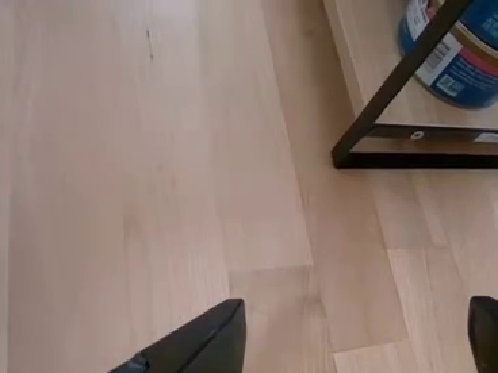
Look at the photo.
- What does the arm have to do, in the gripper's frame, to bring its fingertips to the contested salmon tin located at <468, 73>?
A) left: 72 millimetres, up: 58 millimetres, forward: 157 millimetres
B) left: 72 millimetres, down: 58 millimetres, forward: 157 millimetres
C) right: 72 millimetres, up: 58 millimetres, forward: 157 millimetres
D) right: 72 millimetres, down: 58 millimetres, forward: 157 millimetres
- C)
